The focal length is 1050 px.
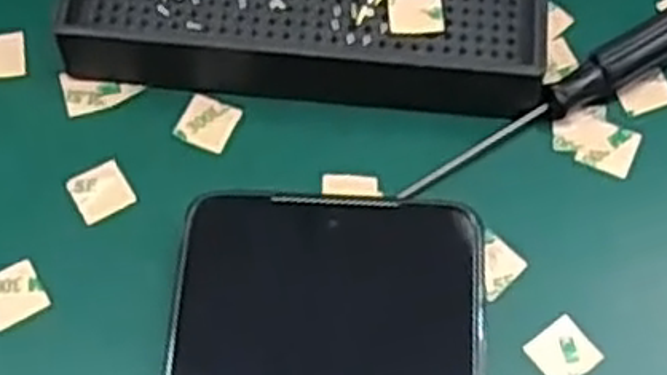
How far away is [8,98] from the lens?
1.017ft

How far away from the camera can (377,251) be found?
271 millimetres

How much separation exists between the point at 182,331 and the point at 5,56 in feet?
0.359

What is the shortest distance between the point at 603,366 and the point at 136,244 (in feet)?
0.421

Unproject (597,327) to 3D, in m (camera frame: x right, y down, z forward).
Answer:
(0.070, 0.037, 0.276)

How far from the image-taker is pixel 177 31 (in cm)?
30.2

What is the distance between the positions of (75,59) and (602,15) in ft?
0.516

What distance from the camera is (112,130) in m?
0.304

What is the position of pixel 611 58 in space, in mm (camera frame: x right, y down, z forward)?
(79, -37, 298)

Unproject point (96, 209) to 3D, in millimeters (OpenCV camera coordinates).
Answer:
(-65, 6, 292)

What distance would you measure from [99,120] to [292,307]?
85 millimetres

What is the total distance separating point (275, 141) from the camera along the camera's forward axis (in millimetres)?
302

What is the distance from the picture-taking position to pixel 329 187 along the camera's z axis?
0.965 ft

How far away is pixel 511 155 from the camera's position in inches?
11.71

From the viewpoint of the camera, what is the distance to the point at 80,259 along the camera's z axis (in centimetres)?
28.6

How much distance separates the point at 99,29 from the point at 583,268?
0.491 feet

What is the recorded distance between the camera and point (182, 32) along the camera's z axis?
302 mm

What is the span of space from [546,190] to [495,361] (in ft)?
0.172
